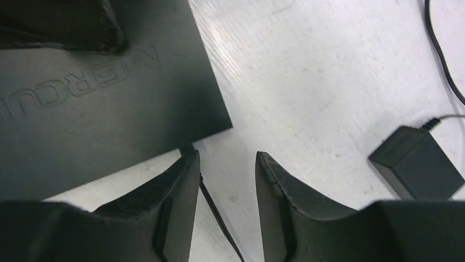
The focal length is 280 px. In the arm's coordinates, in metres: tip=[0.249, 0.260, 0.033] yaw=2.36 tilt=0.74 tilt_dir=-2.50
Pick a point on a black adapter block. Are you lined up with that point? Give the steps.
Black adapter block: at (409, 158)
Spot straight below the gripper: (221, 145)
Gap right in the image ~ 0.115 m
Gap up in the image ~ -0.008 m
Image right, in the arm's axes = (cos(yaw), sin(yaw)) = (cos(2.36), sin(2.36)) = (-0.710, 0.704)
Image up, in the arm's axes = (-sin(yaw), cos(yaw)) = (-0.704, -0.710)
Move = gap right * image right + gap up * image up = 0.115 * (-0.710, 0.704) + (-0.008) * (-0.704, -0.710) = (-0.076, 0.087) m
New position = tip + move = (0.249, 0.260) + (-0.076, 0.087) = (0.173, 0.347) m
Distance to move = sqrt((-0.076)**2 + 0.087**2) = 0.116 m
Lined up (within 0.02 m)? 0.116 >= 0.02, so no
